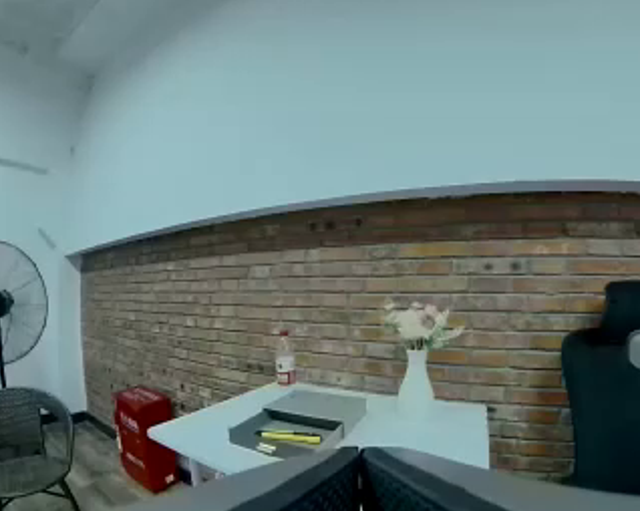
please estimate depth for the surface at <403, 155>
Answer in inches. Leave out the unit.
35.4
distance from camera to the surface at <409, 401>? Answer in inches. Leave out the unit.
28.7
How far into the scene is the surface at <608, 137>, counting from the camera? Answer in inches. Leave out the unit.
24.0
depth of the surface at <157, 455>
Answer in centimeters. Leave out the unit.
135.2
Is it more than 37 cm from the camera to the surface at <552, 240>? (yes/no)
Yes.
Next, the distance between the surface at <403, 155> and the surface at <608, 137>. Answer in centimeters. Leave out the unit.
59.7
